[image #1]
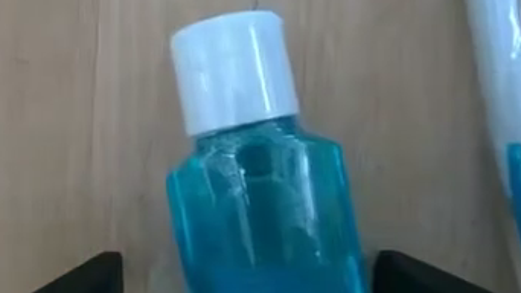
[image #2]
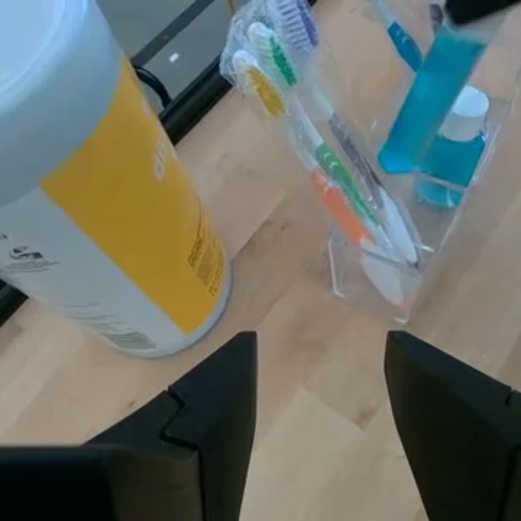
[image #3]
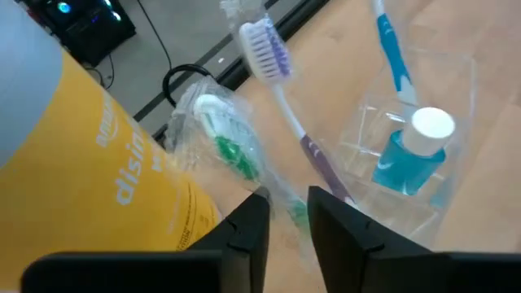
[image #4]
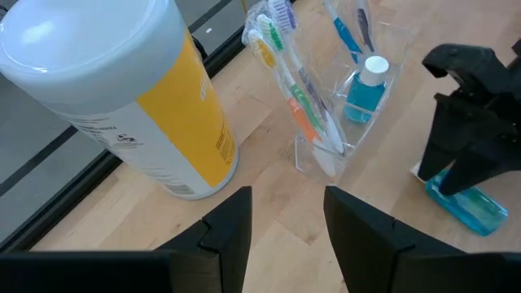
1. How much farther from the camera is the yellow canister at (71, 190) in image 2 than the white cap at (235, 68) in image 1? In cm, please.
7.1 centimeters.
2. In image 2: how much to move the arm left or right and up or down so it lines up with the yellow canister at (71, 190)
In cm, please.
Left: 8.2 centimeters and up: 2.4 centimeters.
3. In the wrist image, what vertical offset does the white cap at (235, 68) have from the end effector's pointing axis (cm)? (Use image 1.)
Up: 4.4 centimeters.
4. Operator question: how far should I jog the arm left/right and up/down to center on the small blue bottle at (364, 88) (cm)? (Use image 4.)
Right: 9.6 centimeters and up: 2.1 centimeters.
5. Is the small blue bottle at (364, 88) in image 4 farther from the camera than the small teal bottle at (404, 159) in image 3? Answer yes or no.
Yes.
